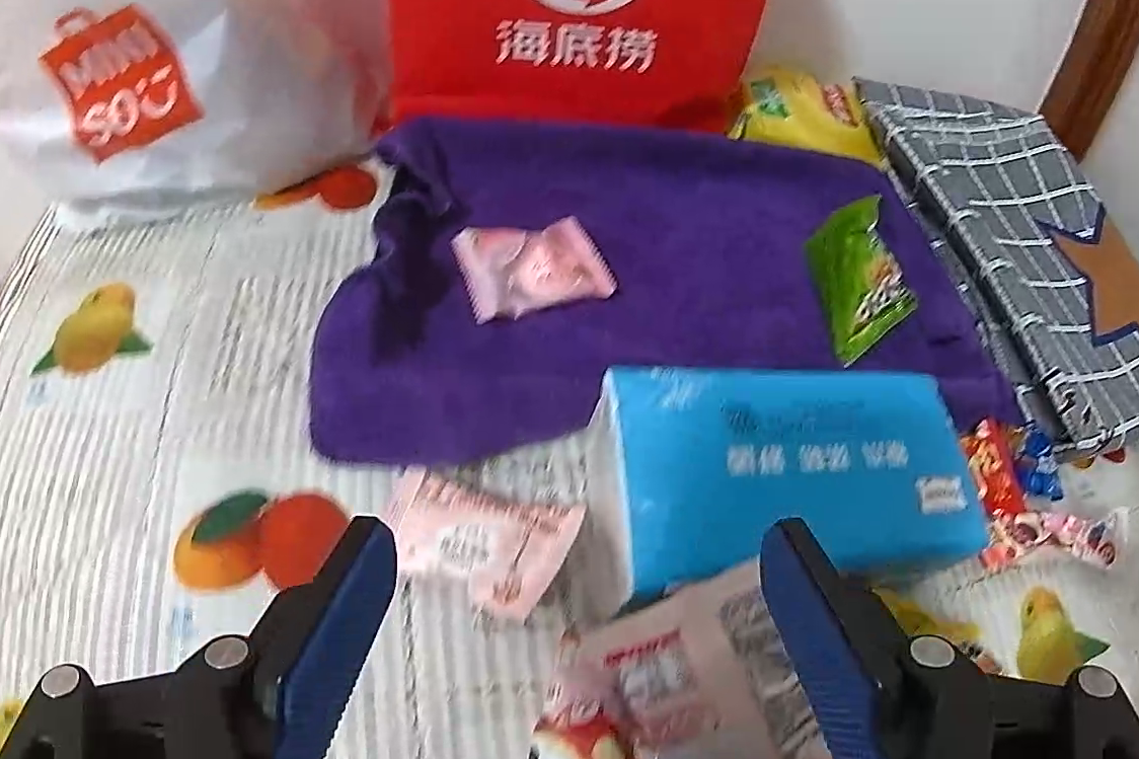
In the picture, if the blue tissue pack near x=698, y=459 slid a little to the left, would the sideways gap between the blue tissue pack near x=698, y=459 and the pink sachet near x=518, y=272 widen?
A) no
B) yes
A) no
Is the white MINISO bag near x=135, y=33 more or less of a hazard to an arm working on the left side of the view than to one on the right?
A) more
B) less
A) more
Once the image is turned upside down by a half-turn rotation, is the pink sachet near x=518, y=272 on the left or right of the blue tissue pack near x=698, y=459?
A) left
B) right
B) right
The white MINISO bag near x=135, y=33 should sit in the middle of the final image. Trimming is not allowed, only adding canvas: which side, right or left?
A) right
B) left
B) left
